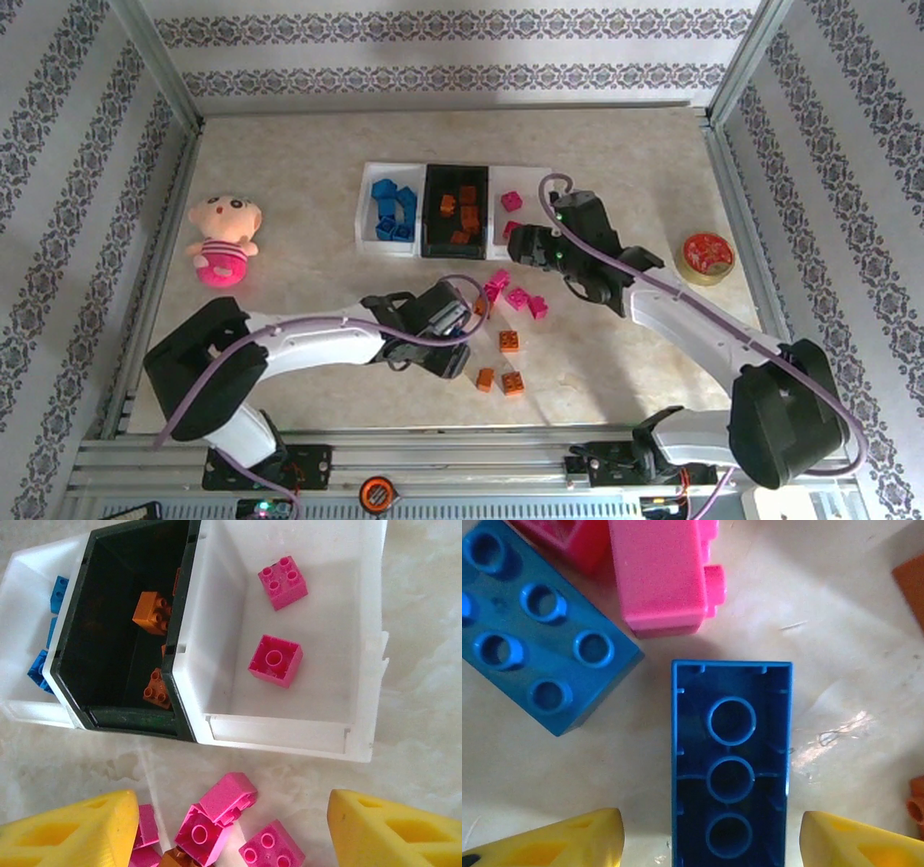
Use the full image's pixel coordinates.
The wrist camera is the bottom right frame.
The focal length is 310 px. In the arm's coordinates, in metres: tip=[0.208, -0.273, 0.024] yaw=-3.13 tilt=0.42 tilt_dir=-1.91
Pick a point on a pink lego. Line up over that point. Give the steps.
Pink lego: pixel (663, 575)
Spot straight below the gripper: (712, 825)
Offset right in the picture ≈ -0.014 m
Offset up in the picture ≈ 0.066 m
Picture right, in the arm's axes = (cos(yaw), sin(yaw)) = (cos(-3.13), sin(-3.13)) = (-1.000, -0.012)
Picture up, in the arm's axes = (-sin(yaw), cos(yaw)) = (0.012, -1.000)
Move = offset right × picture right + offset up × picture up = -0.014 × (-1.000, -0.012) + 0.066 × (0.012, -1.000) = (0.015, -0.066) m
Goal = tip + move = (0.208, -0.273) + (0.015, -0.066) = (0.223, -0.339) m
Distance to move = √(0.015² + (-0.066)²) = 0.068 m
Lined up before moving (within 0.02 m)? 0.068 ≥ 0.02, so no
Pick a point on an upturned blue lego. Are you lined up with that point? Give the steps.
Upturned blue lego: pixel (730, 781)
Spot straight below the gripper: (712, 825)
Offset right in the picture ≈ 0.005 m
Offset up in the picture ≈ 0.014 m
Picture right, in the arm's axes = (cos(yaw), sin(yaw)) = (cos(-3.13), sin(-3.13)) = (-1.000, -0.012)
Picture up, in the arm's axes = (-sin(yaw), cos(yaw)) = (0.012, -1.000)
Move = offset right × picture right + offset up × picture up = 0.005 × (-1.000, -0.012) + 0.014 × (0.012, -1.000) = (-0.005, -0.014) m
Goal = tip + move = (0.208, -0.273) + (-0.005, -0.014) = (0.203, -0.287) m
Distance to move = √((-0.005)² + (-0.014)²) = 0.015 m
Lined up (within 0.02 m)? 0.015 < 0.02, so yes
